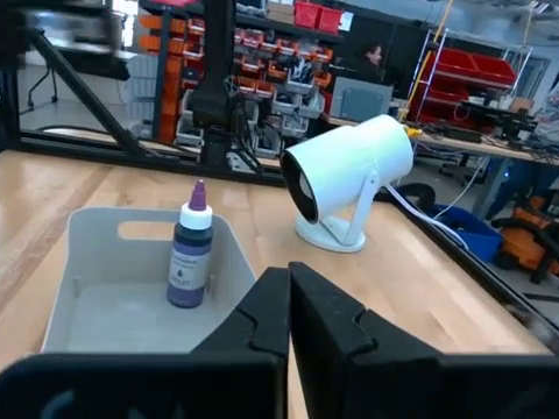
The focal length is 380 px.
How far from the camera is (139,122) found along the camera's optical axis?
2.489 meters

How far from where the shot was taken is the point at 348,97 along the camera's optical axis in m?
2.191

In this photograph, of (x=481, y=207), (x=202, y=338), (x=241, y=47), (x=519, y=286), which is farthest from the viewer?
(x=481, y=207)

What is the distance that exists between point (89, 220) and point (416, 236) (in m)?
0.496

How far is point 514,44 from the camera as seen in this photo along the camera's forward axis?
14.659ft

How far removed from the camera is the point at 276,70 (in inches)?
82.43

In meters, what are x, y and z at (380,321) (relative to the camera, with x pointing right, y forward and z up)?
(0.018, 0.071, -0.021)

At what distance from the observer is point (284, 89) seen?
2.122 meters

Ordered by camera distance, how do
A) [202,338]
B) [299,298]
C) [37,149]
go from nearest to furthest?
1. [299,298]
2. [202,338]
3. [37,149]

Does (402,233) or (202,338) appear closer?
(202,338)

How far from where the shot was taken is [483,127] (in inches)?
143.29

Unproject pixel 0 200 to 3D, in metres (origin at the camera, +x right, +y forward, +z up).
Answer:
(-0.354, 0.450, 0.011)

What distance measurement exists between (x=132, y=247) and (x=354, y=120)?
205.9 centimetres

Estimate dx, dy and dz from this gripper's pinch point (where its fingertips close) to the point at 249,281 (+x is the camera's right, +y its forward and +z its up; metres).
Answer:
(-0.025, 0.171, -0.034)

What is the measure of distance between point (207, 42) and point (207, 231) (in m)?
0.396

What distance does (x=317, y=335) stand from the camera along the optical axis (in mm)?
76

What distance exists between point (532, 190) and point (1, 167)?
332.8 cm

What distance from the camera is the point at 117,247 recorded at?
332 mm

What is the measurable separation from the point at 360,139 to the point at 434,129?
2298mm

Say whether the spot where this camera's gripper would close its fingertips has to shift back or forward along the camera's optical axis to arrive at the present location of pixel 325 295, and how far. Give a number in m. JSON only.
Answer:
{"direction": "back", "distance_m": 0.027}

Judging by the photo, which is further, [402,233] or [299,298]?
[402,233]

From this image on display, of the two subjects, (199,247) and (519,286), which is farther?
(519,286)

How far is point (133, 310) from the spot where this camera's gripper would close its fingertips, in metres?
0.264

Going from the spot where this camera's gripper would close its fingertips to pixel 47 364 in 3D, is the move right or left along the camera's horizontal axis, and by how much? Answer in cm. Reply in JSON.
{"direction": "left", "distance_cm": 2.4}

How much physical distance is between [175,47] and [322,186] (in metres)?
2.068

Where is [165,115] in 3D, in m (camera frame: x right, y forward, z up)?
(-0.730, 2.374, 0.601)

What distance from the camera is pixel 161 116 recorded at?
2.379 m
